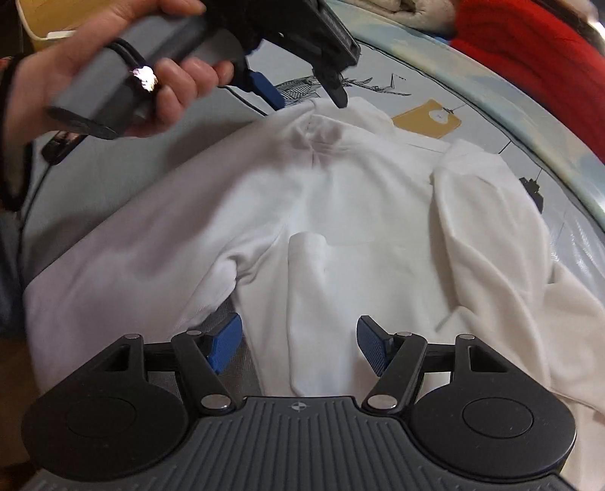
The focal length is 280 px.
<question>What's the range from the camera to the point at <128, 95>, in inches? Tell me briefly.</question>
<answer>4 in.</answer>
<question>Estimate the distance between the camera and the point at <414, 107>. Use inches. Answer in a sentence.</question>
<answer>It's roughly 12 in from the lens.</answer>
<question>how far away is the point at <435, 164> from the camera in this shot
Use inches. Answer in a sentence.</question>
<answer>I'd say 10 in.</answer>
<question>At what distance from the camera does the point at <413, 199> appear, in inches? Tell me briefly.</question>
<answer>Maybe 9 in.</answer>
<question>Does the camera see the point at <449, 286> at a greater distance than the point at <393, 207>?</question>
<answer>No</answer>
<question>What's the camera depth reading for the point at <340, 145>, in inches? Answer in a sentence.</question>
<answer>I'd say 10 in.</answer>
<question>What distance separates the point at <449, 286> from the point at <435, 164>, in inches? Answer in a sentence.</question>
<answer>I'd say 5 in.</answer>
